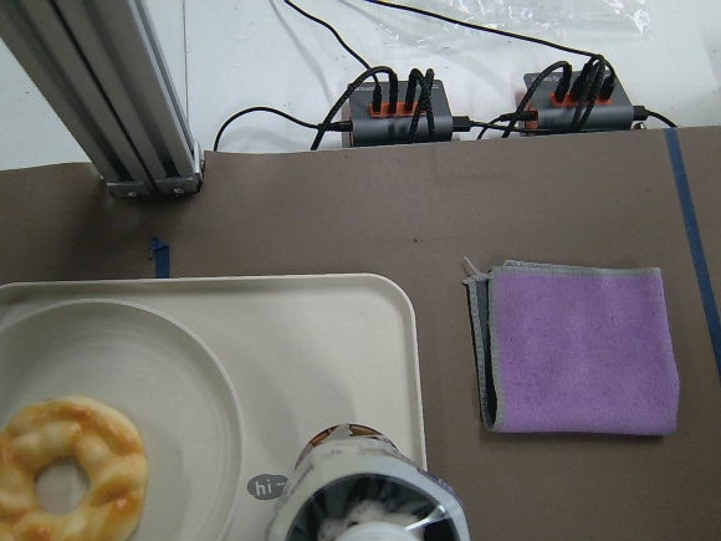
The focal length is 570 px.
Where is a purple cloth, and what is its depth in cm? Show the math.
Position in the image: (581, 360)
Endpoints: (489, 346), (673, 352)
Size in pixels = sqrt((673 - 489)**2 + (352 - 346)**2) = 184 px
True size ~ 12.4 cm
Distance from the camera = focal length * true size / size in pixels = 570 * 12.4 / 184 = 38.4 cm
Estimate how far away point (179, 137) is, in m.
0.353
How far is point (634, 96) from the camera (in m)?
0.578
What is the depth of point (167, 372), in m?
0.387
